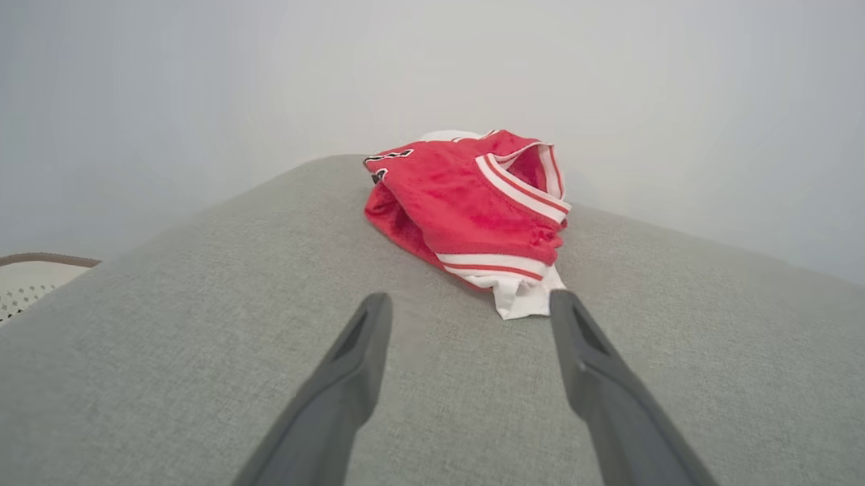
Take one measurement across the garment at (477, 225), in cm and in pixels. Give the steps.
Physical span: about 16.9 cm
Edge pixels: (373, 225), (566, 225)
Apparent span = 566 - 373 = 193 px
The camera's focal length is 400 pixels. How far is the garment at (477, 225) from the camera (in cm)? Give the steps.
Distance from the camera = focal length * physical span / apparent span = 400 * 16.9 / 193 = 35.0 cm
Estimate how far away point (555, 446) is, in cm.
21.9
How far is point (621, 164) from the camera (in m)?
0.653
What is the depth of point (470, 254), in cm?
28.9
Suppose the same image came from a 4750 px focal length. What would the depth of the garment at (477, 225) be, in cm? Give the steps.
Distance from the camera = focal length * physical span / apparent span = 4750 * 16.9 / 193 = 415.9 cm
